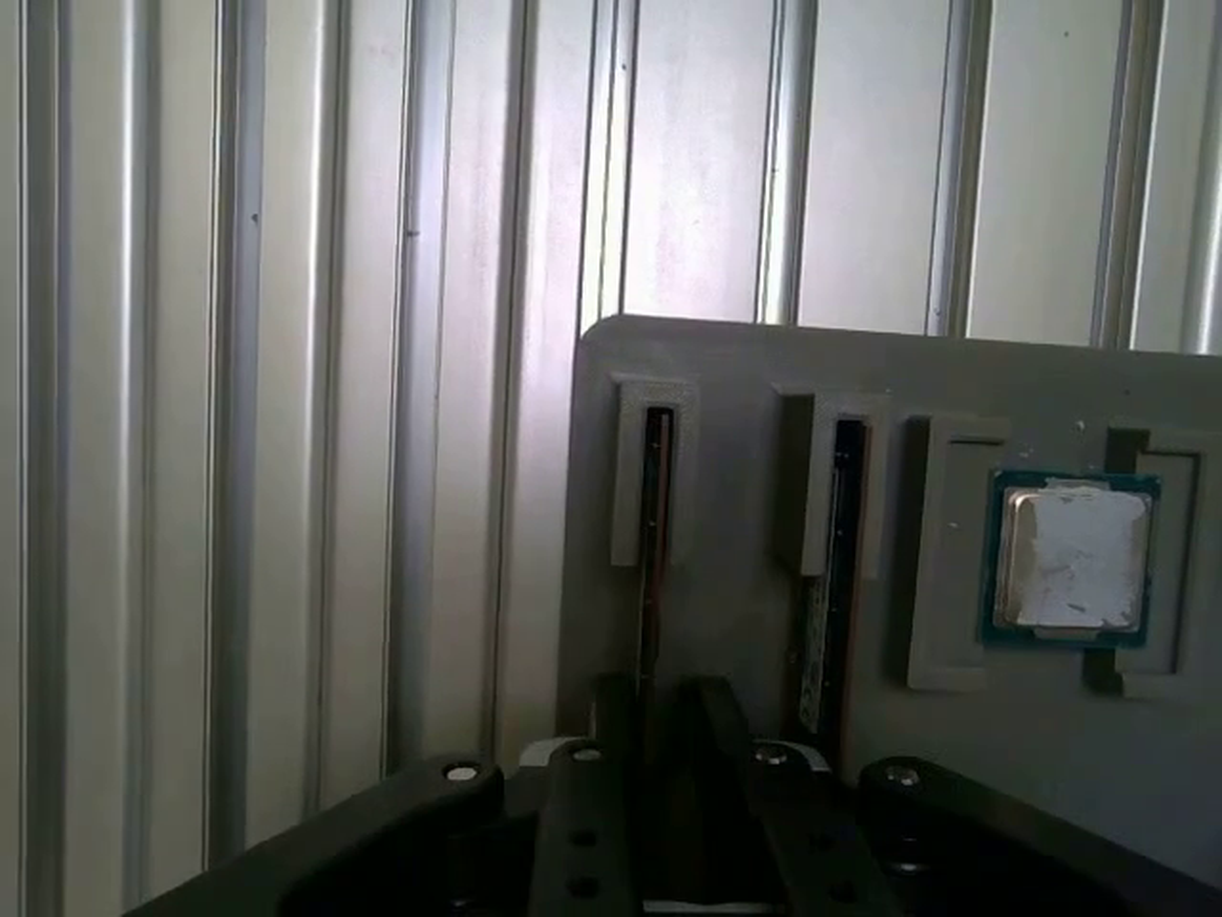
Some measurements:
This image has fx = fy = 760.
Taking the grey parts tray at (x=1104, y=736) as the starting point, is the square silver processor chip at (x=1075, y=535) up or down in the frame? Answer in JSON.
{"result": "up"}
Is the square silver processor chip at (x=1075, y=535) narrower than 4.3 cm or not? Answer in JSON.
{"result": true}
Left or right: in which direction does the square silver processor chip at (x=1075, y=535) need to move to be horizontally centred, with the camera kept still? Answer in JSON.
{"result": "left"}
Move the grey parts tray at (x=1104, y=736), not the camera: which way, horizontally, gets it centred in the image? Answer in JSON.
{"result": "left"}
